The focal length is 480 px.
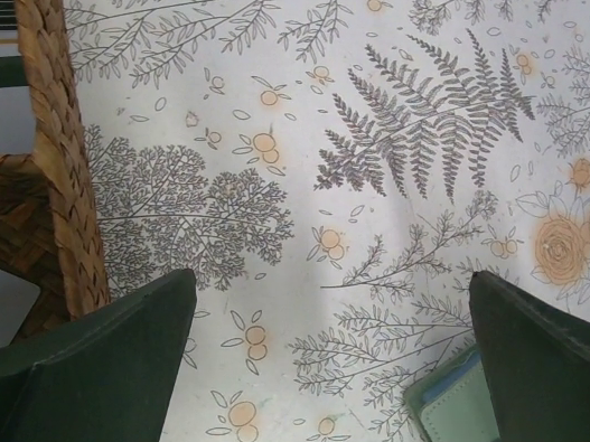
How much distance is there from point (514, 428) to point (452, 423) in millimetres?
140

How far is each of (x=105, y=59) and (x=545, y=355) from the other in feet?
0.732

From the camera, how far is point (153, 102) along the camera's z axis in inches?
9.32

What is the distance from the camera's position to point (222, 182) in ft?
0.789

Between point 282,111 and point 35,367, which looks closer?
point 35,367

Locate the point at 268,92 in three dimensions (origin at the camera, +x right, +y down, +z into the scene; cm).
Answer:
(-1.3, -6.7, 25.2)

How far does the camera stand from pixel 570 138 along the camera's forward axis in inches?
11.87

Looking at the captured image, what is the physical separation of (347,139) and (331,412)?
0.142 metres

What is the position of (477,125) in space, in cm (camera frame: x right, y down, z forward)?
(11.1, -5.8, 28.3)

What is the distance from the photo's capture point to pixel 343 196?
256 millimetres

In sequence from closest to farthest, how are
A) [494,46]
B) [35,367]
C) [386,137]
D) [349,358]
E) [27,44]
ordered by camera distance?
[35,367]
[27,44]
[349,358]
[386,137]
[494,46]

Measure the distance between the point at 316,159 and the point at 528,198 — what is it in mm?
139

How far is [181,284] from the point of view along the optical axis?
14.2 centimetres

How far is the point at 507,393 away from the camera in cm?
11.3

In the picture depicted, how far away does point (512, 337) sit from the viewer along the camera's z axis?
109 mm

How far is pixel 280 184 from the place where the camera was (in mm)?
248

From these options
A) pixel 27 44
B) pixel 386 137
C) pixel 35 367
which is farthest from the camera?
pixel 386 137

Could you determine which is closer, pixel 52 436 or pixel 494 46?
pixel 52 436

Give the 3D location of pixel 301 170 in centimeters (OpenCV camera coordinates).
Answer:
(0.4, -2.6, 25.2)

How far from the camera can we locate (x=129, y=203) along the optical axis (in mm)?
229

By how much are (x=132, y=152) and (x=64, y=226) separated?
0.295ft

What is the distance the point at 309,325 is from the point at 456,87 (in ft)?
0.542

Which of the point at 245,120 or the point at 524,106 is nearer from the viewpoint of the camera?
the point at 245,120
